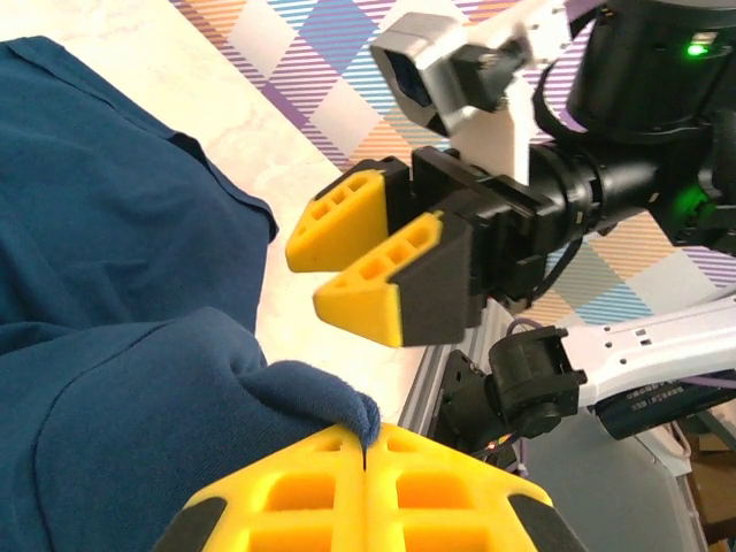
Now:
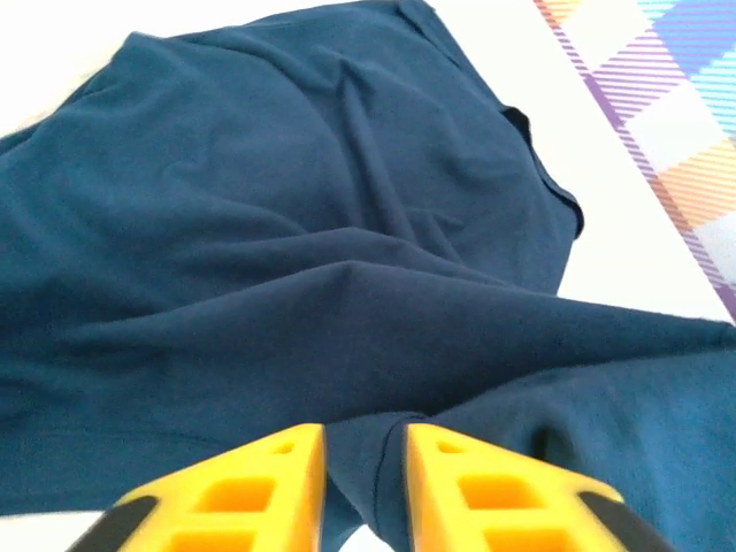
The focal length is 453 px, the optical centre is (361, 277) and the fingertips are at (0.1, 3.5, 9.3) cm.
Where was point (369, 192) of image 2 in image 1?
[8, 270]
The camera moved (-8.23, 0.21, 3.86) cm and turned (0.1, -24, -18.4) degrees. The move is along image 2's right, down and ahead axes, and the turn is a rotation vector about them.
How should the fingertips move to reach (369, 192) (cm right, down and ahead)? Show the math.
Same point in image 1: (8, 270)
Lens distortion: small
With the camera's turn undone = (8, 270) rotated by (-0.1, 24, 18.4) degrees = (262, 208)
Parallax in x = 262 - 369 = -107 px
Pixels from centre = 262 - 361 = -99 px
Depth = (focal length * move right - pixels from centre * move ahead) / parallax = (453 * (-8.23) - (-99) * 3.86) / (-107) = (-3728.19 - (-382.14)) / (-107) = -3346.05 / (-107) = 31.3 cm
Right of the camera = (x - centre x) * depth / focal length = (369 - 361) * 31.3 / 453 = 0.6 cm
Down from the camera = (y - centre y) * depth / focal length = (192 - 277) * 31.3 / 453 = -5.9 cm
Offset = (right, down, depth) - fingertips = (0.6, -5.9, 31.3) - (0.1, 3.5, 9.3) = (0.5, -9.4, 22.0) cm
If I closed now, would that point be between the fingertips? no
